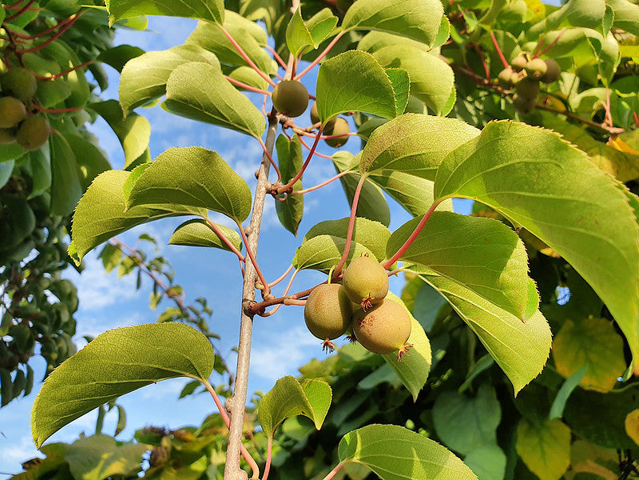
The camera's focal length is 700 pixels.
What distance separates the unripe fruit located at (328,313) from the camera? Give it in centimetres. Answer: roughly 29.9 centimetres
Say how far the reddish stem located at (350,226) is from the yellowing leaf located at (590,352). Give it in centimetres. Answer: roughly 37.4 centimetres
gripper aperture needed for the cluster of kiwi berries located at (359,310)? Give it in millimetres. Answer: roughly 46 millimetres
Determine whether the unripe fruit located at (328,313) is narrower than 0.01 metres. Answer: no
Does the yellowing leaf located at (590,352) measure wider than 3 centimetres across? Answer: yes
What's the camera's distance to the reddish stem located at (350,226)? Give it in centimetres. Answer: roughly 31.9 centimetres
